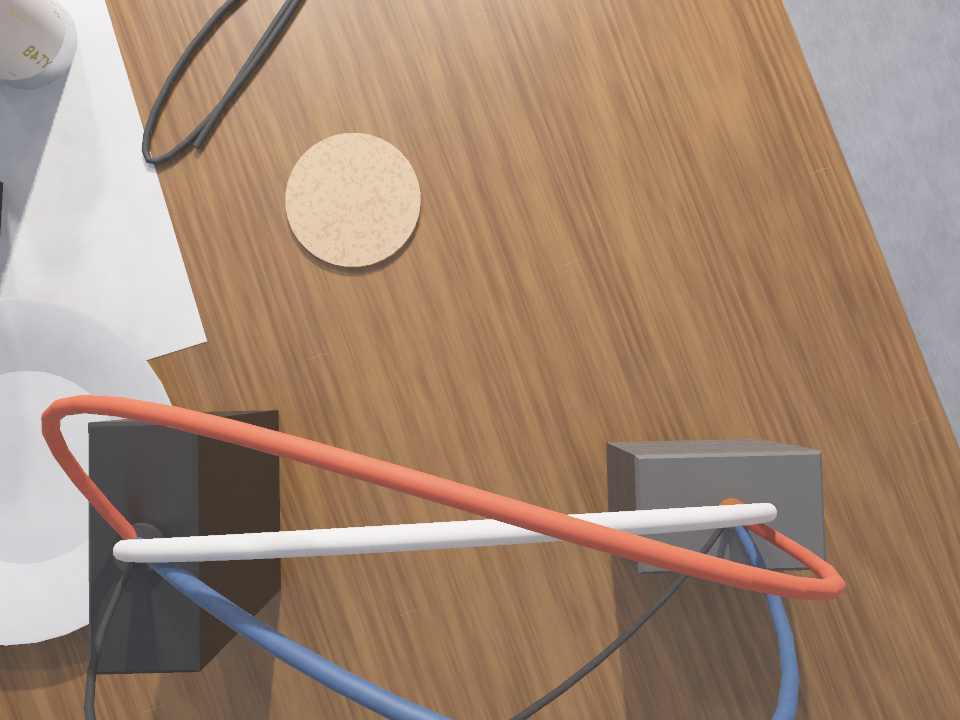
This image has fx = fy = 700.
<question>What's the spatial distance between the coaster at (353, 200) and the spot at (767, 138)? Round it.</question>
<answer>about 29 centimetres</answer>
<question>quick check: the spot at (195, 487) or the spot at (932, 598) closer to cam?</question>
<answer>the spot at (195, 487)</answer>
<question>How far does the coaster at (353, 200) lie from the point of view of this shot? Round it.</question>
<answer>about 48 centimetres</answer>
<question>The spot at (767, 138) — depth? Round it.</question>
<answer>about 48 centimetres</answer>
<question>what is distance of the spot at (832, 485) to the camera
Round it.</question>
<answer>about 48 centimetres</answer>
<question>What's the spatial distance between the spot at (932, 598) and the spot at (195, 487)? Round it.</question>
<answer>about 48 centimetres</answer>
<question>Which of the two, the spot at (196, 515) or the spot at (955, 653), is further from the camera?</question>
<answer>the spot at (955, 653)</answer>
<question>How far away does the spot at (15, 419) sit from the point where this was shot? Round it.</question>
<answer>about 47 centimetres</answer>
